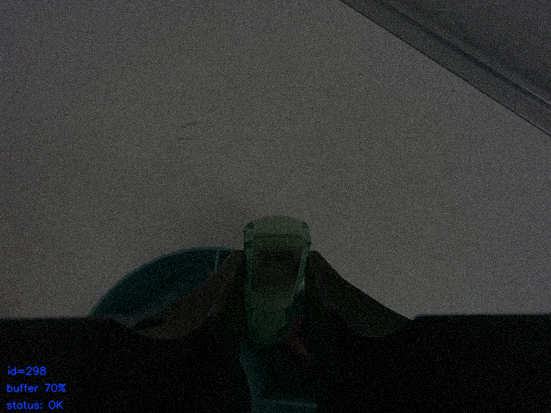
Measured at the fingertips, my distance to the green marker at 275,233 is 2.3 cm.
